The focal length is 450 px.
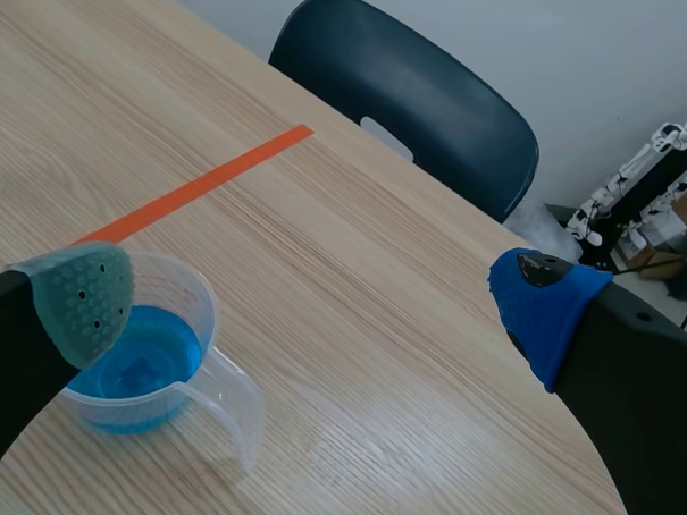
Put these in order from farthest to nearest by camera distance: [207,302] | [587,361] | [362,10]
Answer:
[362,10], [207,302], [587,361]

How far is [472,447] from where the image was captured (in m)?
0.341

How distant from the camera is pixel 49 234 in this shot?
350 millimetres

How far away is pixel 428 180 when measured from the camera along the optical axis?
1.742ft

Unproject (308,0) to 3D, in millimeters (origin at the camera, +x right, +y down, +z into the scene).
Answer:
(-51, -376, 641)

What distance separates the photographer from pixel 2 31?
18.94 inches

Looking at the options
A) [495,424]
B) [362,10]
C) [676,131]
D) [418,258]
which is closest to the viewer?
[495,424]

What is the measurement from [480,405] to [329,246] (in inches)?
7.60

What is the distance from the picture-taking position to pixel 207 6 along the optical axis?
1.020 meters

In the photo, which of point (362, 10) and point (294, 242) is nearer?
point (294, 242)

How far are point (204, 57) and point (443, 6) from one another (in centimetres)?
76.6

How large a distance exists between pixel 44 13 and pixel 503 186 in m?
0.586

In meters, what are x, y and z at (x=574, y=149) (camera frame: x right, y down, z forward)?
(0.767, -0.361, 1.444)

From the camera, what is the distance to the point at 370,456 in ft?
1.037

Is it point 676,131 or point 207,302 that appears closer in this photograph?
point 207,302

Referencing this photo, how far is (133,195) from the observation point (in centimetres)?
39.7

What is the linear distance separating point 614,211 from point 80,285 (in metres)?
1.833

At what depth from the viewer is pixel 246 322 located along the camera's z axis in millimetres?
353

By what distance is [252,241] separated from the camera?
404 mm

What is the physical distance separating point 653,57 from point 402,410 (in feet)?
4.484

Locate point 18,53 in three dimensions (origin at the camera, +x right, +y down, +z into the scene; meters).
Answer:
(-0.341, -0.214, 0.466)

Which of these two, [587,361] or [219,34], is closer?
[587,361]

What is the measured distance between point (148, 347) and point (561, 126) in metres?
1.429
